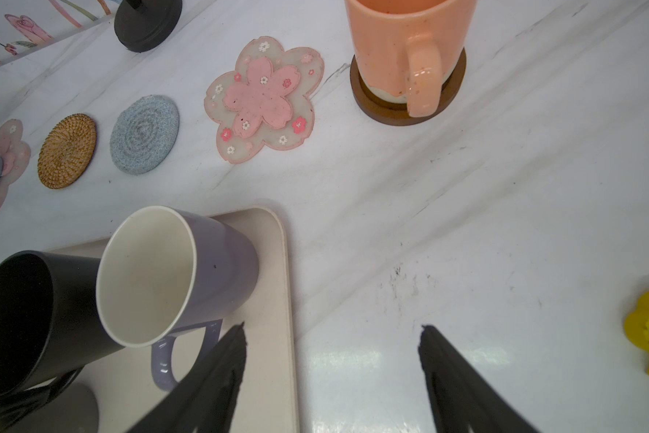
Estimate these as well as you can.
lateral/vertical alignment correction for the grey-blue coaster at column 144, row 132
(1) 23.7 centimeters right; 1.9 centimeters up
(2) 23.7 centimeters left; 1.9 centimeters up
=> 2
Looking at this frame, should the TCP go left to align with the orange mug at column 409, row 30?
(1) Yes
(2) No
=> 2
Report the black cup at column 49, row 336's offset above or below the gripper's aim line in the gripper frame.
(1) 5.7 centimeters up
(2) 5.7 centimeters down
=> 2
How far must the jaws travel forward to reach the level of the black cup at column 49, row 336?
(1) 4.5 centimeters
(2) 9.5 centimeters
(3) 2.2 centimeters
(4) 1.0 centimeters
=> 1
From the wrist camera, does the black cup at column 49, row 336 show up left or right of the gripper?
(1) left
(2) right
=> 1
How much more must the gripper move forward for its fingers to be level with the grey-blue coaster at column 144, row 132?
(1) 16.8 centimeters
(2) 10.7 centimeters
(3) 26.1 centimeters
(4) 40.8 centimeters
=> 3
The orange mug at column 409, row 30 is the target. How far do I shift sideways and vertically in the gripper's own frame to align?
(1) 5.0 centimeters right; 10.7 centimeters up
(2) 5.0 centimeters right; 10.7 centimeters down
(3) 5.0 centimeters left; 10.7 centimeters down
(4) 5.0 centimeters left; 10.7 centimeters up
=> 1
